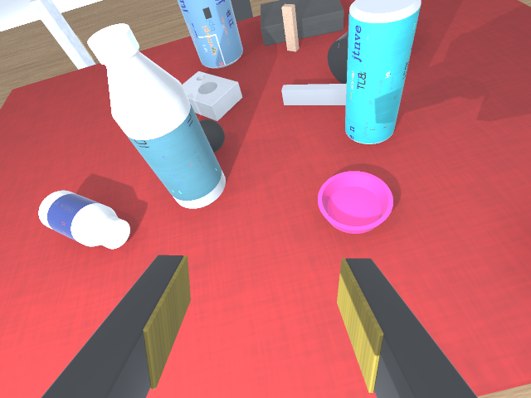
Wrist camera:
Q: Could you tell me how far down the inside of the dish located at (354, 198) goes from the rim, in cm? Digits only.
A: 1.4
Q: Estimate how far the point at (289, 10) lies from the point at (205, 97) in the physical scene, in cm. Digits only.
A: 17.6
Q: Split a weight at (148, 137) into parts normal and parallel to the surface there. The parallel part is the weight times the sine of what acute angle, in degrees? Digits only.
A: 89
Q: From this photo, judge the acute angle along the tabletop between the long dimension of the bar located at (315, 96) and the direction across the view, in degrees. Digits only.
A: 14
